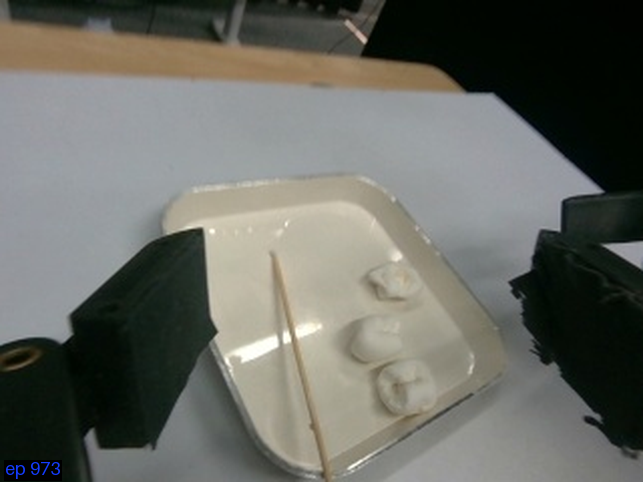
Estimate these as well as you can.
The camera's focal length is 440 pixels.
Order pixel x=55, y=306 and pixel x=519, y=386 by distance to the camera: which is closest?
pixel x=55, y=306
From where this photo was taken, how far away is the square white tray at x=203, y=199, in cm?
23.0 cm
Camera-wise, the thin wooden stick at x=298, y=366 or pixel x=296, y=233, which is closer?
the thin wooden stick at x=298, y=366
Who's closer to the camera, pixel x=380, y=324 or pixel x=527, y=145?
pixel x=380, y=324
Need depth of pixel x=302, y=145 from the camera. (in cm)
32.2 cm
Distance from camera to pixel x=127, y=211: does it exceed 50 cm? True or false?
false
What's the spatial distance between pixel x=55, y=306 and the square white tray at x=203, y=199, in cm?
8.5 cm
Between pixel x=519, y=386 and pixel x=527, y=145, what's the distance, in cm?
32.8 cm
